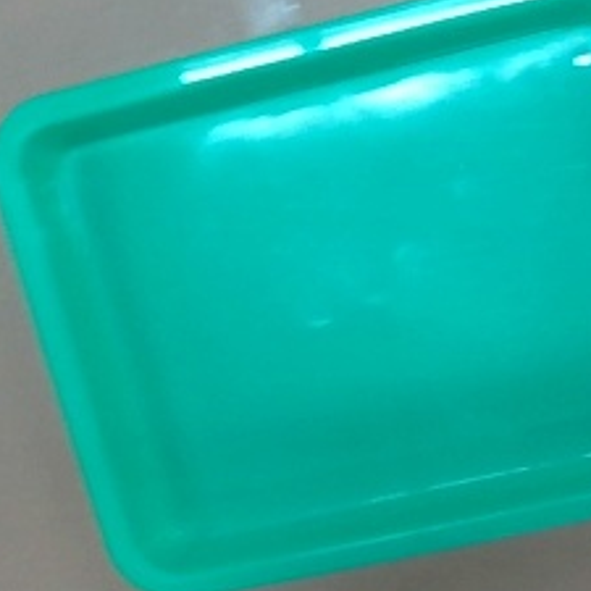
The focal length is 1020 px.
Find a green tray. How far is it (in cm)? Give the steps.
Location: (361, 552)
Edges: (312, 27), (425, 553)
Apparent size = sqrt((425 - 312)**2 + (553 - 27)**2) = 538 px
True size ~ 27.8 cm
Depth = focal length * true size / apparent size = 1020 * 27.8 / 538 = 52.7 cm
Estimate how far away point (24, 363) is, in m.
0.563
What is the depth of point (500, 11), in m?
0.488
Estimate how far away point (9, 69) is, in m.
0.523
